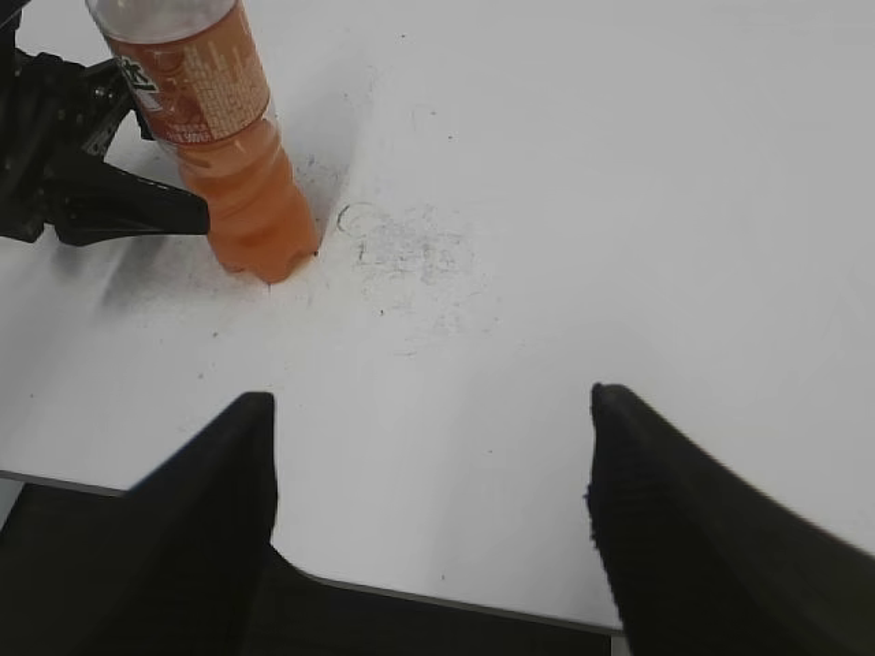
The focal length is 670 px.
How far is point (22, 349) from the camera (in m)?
0.385
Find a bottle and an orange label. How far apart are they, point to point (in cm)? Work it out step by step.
Bottle: pixel (186, 55), depth ≈ 26.8 cm
Orange label: pixel (198, 88), depth ≈ 28.0 cm
Gap across the image ≈ 0.9 cm
Depth gap = 28.0 − 26.8 = 1.2 cm
Distance = √(gap across the image² + depth gap²) = √(0.9² + 1.2²) = 1.5 cm
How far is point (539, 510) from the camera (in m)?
0.320
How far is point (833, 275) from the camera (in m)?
0.386
